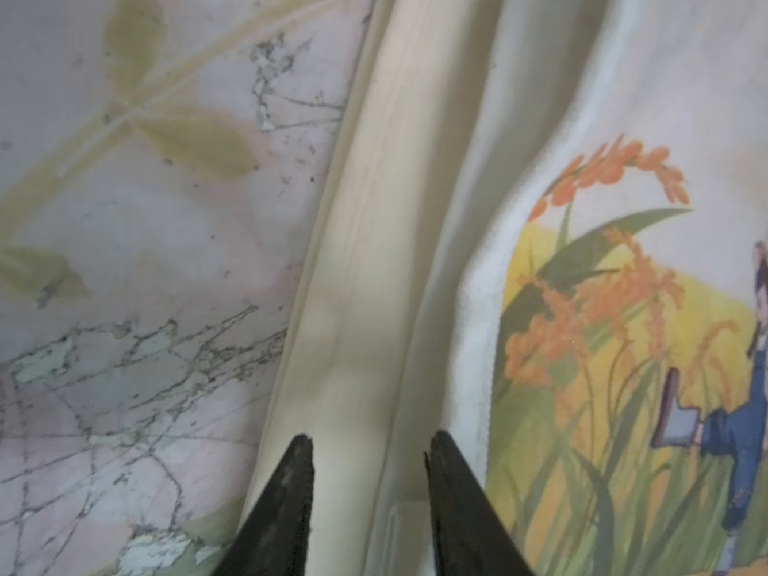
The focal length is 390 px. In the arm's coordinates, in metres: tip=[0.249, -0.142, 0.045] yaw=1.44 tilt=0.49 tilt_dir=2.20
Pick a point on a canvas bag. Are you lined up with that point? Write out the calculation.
Canvas bag: pixel (718, 181)
Going straight down, the gripper lands at: (339, 396)
Offset right in the picture ≈ 0.143 m
Offset up in the picture ≈ 0.061 m
Picture right, in the arm's axes = (cos(yaw), sin(yaw)) = (cos(1.44), sin(1.44)) = (0.130, 0.991)
Picture up, in the arm's axes = (-sin(yaw), cos(yaw)) = (-0.991, 0.130)
Move = offset right × picture right + offset up × picture up = 0.143 × (0.130, 0.991) + 0.061 × (-0.991, 0.130) = (-0.042, 0.150) m
Goal = tip + move = (0.249, -0.142) + (-0.042, 0.150) = (0.207, 0.008) m
Distance to move = √((-0.042)² + 0.150²) = 0.156 m
Lined up (within 0.02 m)? 0.156 ≥ 0.02, so no
